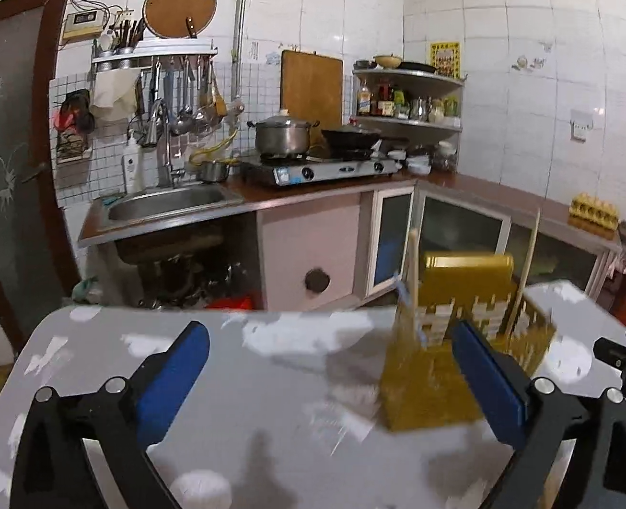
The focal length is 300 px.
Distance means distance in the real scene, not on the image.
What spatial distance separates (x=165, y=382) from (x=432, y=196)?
1536 millimetres

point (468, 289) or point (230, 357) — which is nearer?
point (468, 289)

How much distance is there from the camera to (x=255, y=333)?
385 millimetres

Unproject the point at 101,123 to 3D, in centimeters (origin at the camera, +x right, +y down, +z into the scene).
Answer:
(-94.8, -55.8, 96.6)

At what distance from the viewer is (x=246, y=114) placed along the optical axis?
1.38 meters

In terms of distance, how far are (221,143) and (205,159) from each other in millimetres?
116

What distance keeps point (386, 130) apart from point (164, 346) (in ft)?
6.70

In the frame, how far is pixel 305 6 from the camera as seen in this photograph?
1280 mm

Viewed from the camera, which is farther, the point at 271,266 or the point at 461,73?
the point at 461,73

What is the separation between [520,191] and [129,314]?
6.353ft

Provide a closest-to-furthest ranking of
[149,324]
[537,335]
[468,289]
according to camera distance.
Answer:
[537,335] → [468,289] → [149,324]

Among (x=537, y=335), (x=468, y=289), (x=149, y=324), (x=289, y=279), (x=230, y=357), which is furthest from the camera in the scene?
(x=289, y=279)

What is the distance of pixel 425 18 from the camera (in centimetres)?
155.4

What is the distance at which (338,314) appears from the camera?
430mm

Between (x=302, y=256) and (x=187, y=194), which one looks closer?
(x=187, y=194)

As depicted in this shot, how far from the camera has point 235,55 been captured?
1198 millimetres

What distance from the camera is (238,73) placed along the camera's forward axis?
49.20 inches

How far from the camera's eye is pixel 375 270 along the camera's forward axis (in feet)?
5.04

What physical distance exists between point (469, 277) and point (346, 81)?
70.24 inches

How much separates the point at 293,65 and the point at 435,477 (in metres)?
1.74

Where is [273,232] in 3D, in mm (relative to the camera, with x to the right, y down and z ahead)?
(-147, -82, 1105)

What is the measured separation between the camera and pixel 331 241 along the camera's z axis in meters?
1.34

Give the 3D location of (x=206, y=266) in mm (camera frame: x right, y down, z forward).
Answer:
(-528, 62, 1409)
